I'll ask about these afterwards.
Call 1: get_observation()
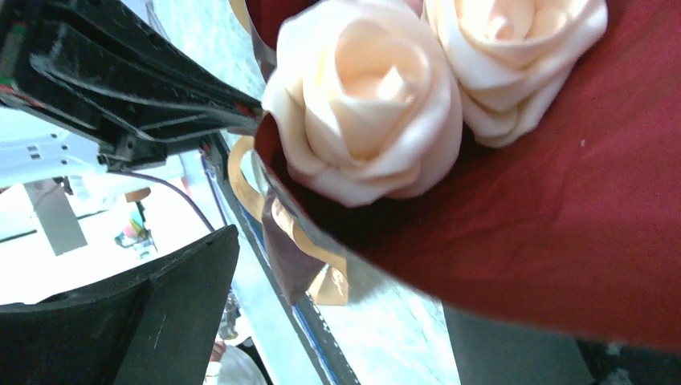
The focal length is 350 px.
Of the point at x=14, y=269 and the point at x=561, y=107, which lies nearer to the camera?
The point at x=561, y=107.
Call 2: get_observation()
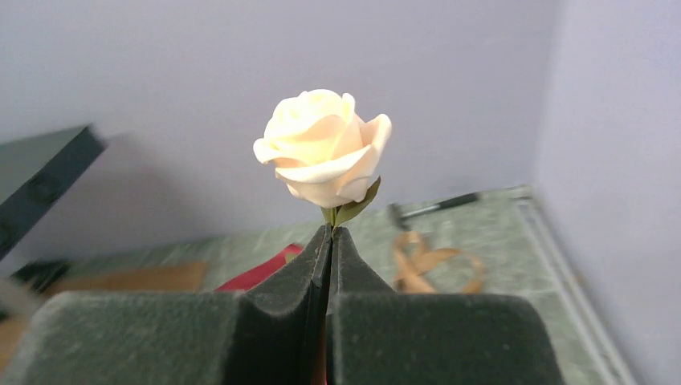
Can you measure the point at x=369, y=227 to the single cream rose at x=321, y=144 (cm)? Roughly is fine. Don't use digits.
Fifty-six centimetres.
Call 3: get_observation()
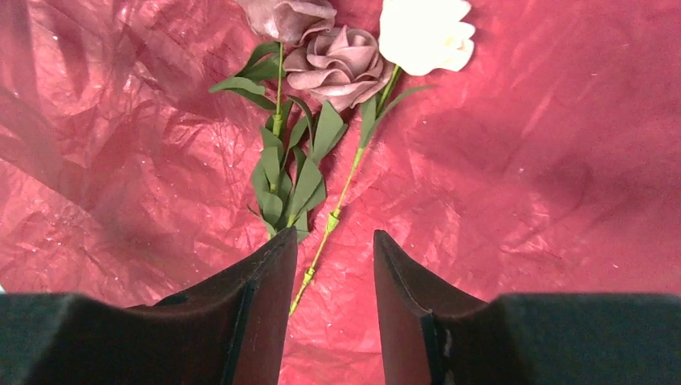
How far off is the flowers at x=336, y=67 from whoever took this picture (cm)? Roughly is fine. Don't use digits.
Seventeen centimetres.
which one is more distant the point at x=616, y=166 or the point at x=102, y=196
The point at x=102, y=196.
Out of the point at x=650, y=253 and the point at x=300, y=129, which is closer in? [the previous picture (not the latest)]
The point at x=300, y=129.
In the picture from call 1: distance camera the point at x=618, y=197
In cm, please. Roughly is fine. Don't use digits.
Ten centimetres.
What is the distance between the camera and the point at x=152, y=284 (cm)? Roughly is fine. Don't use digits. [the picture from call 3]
Twenty-nine centimetres.
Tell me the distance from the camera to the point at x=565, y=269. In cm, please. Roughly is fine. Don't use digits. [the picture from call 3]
Twenty centimetres.
